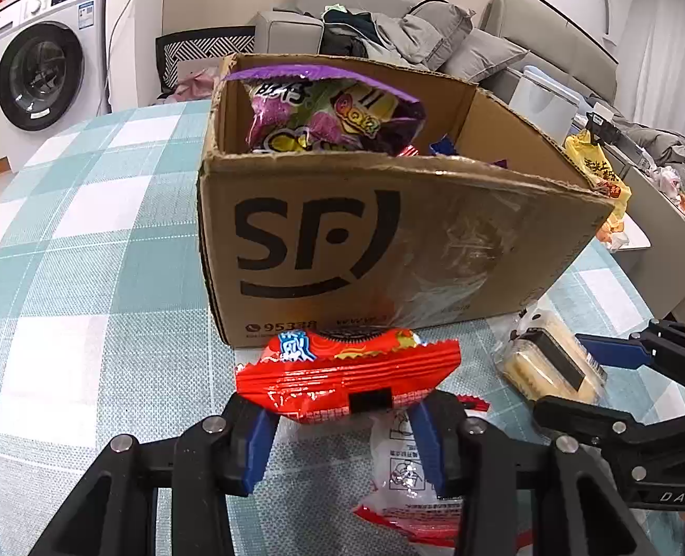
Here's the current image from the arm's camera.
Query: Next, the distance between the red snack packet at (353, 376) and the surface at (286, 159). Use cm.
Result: 6.7 cm.
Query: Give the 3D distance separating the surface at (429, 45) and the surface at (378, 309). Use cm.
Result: 187.9 cm.
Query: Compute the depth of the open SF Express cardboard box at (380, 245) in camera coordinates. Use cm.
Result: 13.0 cm.
